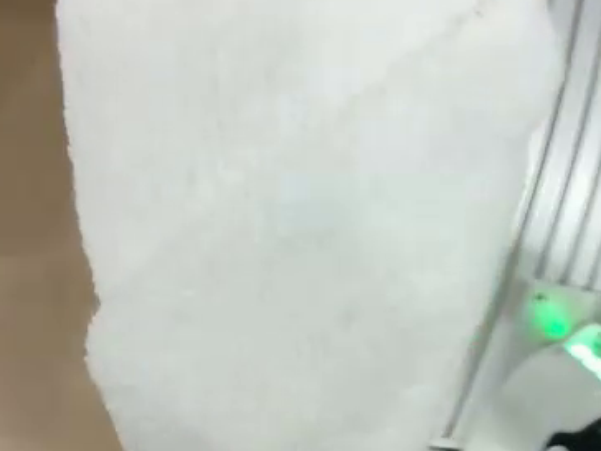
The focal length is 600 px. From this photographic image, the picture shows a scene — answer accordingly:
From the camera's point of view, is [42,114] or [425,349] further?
[42,114]

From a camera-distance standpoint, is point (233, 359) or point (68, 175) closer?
point (233, 359)

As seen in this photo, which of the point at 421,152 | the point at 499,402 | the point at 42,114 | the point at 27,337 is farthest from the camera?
the point at 499,402

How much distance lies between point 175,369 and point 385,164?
0.040m

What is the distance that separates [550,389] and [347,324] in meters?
0.484

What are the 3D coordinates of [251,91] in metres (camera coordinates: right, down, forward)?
(-0.005, -0.015, 0.064)

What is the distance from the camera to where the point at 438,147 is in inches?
2.57

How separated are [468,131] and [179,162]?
0.109ft

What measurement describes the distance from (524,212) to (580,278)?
0.298 ft

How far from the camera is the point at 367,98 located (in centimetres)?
6.2

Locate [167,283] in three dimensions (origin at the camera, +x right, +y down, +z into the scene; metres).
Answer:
(-0.017, 0.007, 0.074)

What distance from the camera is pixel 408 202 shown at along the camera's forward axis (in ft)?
0.223

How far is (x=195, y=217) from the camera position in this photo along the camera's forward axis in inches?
2.78

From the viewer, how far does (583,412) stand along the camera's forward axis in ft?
1.448

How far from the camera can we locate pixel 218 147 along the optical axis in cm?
6.7

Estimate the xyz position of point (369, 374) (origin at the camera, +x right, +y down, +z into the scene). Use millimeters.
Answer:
(9, 20, 78)

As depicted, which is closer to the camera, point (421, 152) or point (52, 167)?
point (421, 152)

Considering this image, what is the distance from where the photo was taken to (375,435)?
0.273 ft

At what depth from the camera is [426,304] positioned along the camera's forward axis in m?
0.075

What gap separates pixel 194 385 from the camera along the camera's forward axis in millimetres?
80

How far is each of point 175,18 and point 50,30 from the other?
0.884ft

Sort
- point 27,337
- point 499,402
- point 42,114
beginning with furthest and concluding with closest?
point 499,402, point 27,337, point 42,114

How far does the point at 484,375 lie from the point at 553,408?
0.081 meters
